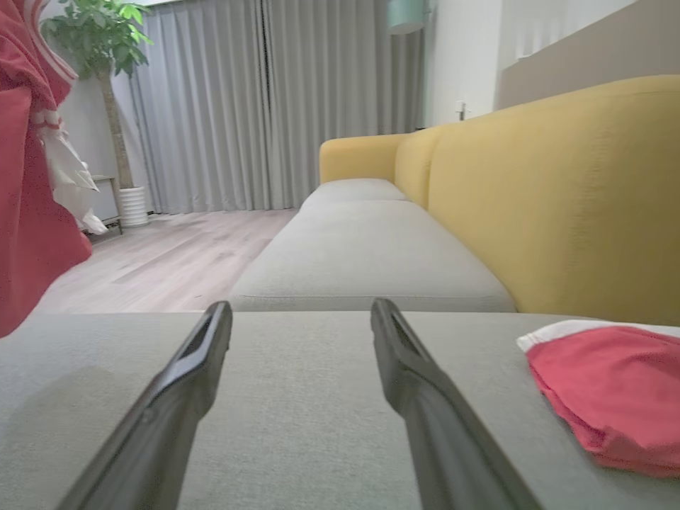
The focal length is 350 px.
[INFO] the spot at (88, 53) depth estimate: 279 centimetres
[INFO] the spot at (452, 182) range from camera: 125 centimetres
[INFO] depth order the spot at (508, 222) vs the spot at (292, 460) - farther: The spot at (508, 222)
